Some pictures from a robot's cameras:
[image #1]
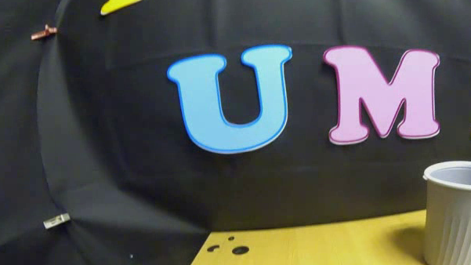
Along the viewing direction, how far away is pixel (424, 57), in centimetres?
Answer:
About 55.7cm.
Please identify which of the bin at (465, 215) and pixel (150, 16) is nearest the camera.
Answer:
The bin at (465, 215).
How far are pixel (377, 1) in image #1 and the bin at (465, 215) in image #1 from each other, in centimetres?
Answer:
About 67.4cm.
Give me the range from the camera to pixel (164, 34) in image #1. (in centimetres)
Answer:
About 66.6cm.
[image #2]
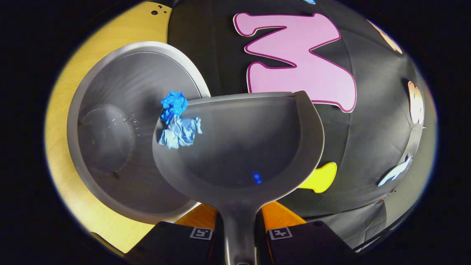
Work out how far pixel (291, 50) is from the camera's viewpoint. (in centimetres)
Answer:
About 24.7cm.
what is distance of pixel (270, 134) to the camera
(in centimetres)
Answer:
About 14.8cm.
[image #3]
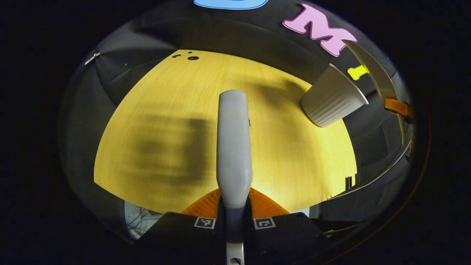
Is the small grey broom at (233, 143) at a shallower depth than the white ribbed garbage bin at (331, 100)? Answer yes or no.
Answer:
Yes.
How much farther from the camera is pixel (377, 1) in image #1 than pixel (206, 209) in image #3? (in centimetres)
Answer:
46.7cm.
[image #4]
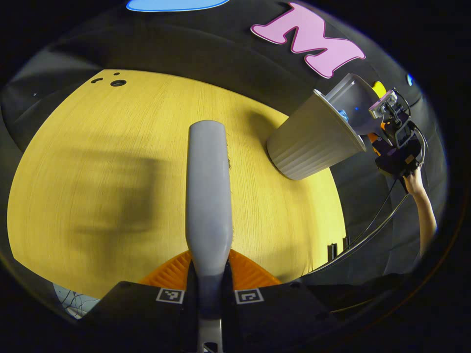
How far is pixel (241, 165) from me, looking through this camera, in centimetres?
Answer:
About 39.7cm.
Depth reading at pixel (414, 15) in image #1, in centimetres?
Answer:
About 53.9cm.
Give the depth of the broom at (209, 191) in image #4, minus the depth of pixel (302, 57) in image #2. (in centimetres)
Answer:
-13.7cm.
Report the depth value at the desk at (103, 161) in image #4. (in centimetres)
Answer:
About 22.2cm.
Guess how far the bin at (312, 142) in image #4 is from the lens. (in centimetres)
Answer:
About 34.6cm.
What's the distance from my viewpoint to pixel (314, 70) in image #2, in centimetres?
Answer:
About 25.0cm.
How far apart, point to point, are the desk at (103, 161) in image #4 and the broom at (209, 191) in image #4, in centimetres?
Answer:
About 26.1cm.
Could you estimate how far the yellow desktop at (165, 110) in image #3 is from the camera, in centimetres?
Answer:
About 27.7cm.
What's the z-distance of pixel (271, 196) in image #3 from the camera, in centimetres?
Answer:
About 24.5cm.
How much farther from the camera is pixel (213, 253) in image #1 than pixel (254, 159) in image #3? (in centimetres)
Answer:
46.2cm.
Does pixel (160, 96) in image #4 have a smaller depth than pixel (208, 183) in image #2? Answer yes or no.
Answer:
No.
